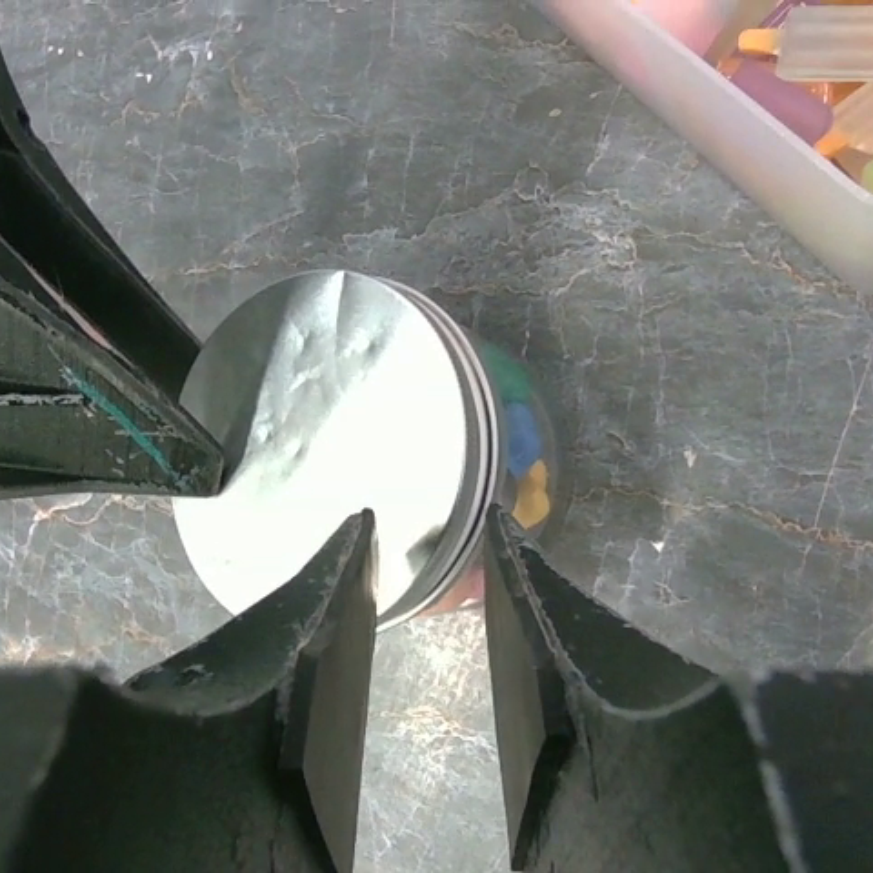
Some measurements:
Must the end effector translate rightward to align with the round lid at (321, 386)? Write 1 for yes and 0 for no.

0

How deep is the round lid at (321, 386) relative to the fingertips, in the gripper's pointing direction? I need it in inches.

1.5 inches

